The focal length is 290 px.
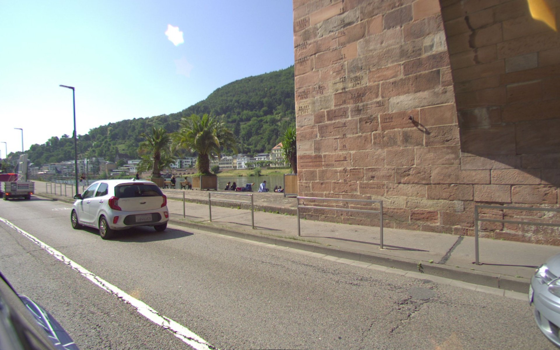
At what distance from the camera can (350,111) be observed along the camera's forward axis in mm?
7733

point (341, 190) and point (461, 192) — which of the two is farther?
point (341, 190)

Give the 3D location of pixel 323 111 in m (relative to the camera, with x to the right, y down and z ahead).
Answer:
(1.35, -1.71, 8.26)

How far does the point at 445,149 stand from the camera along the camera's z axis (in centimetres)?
629

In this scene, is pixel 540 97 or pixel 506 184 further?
pixel 506 184

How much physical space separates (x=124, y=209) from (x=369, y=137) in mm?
6254

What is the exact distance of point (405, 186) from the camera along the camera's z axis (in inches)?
270

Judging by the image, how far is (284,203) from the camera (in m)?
11.3

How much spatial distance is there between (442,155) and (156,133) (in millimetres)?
26105

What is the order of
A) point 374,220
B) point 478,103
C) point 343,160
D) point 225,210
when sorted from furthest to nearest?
point 225,210
point 343,160
point 374,220
point 478,103

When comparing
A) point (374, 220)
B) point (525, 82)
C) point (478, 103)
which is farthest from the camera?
point (374, 220)

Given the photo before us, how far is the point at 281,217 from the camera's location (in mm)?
9748

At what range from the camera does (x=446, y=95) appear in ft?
20.4

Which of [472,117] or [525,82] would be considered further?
[472,117]

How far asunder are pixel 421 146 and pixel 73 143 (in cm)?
2114

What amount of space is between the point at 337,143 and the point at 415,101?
85.4 inches

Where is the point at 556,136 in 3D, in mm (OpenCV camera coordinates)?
(4920, -648, 5098)

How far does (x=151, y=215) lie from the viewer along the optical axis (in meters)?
7.36

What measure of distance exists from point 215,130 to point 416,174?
53.1 ft

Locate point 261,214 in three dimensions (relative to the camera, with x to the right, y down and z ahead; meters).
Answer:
(-0.52, 1.42, 10.42)

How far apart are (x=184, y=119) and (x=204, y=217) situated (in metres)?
11.2

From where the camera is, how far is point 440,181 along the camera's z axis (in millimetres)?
6383

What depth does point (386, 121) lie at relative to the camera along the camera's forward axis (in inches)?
281
